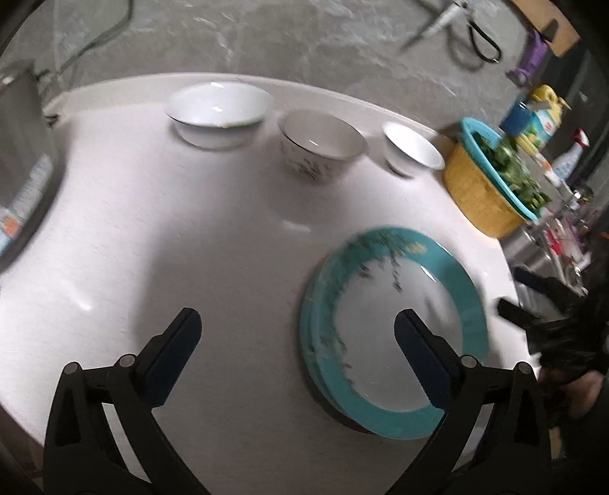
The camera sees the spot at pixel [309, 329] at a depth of 18.9 cm.
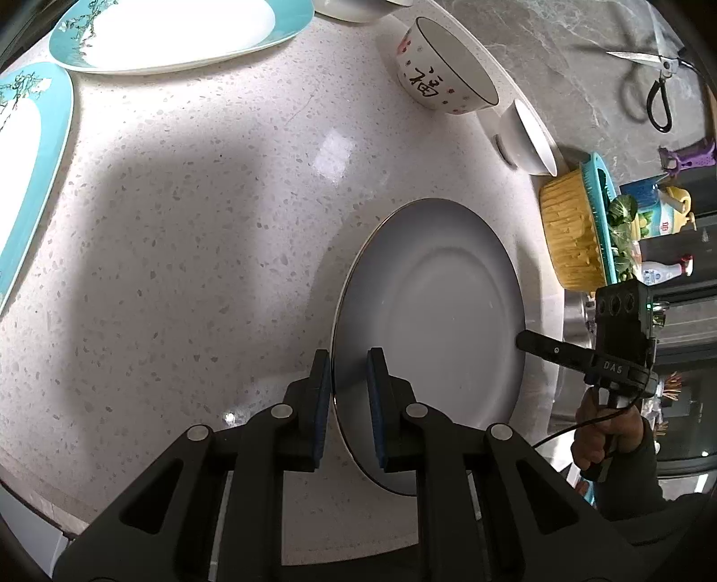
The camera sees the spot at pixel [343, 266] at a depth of 18.0 cm.
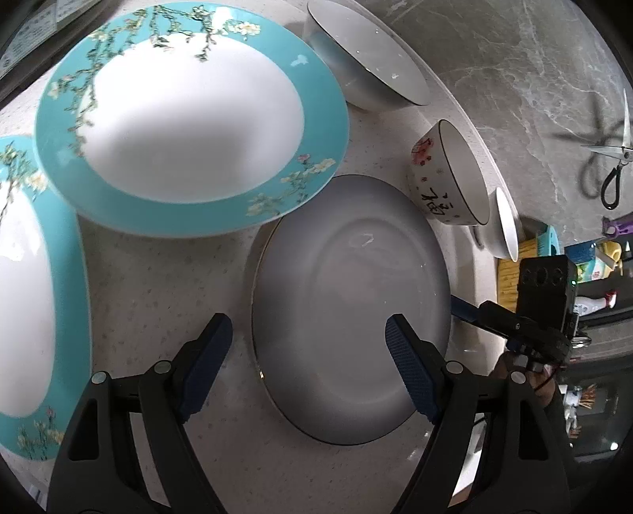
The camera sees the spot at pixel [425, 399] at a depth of 6.7 cm.
